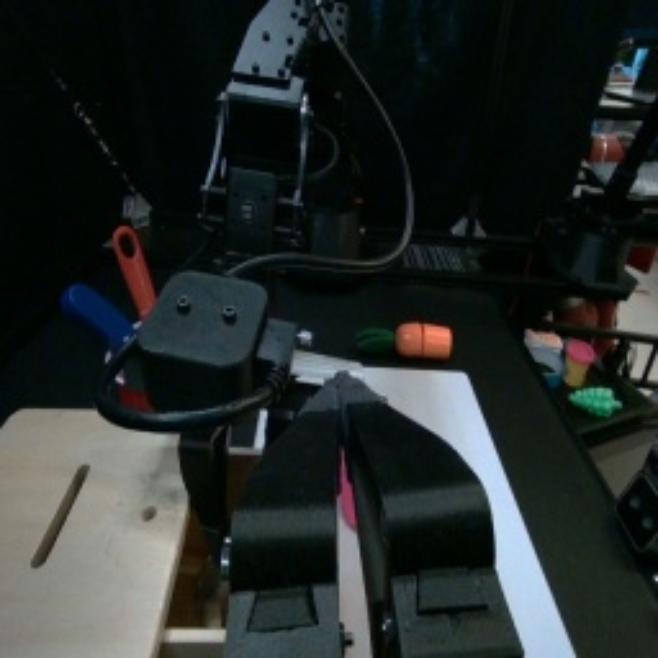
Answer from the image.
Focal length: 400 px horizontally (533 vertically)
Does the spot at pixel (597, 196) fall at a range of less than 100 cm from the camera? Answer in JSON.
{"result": true}
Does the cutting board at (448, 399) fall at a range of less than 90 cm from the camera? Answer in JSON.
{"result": true}
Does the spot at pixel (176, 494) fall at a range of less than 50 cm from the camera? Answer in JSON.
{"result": true}
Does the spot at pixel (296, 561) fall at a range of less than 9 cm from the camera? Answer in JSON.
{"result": true}
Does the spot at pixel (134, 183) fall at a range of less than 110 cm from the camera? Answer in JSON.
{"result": true}
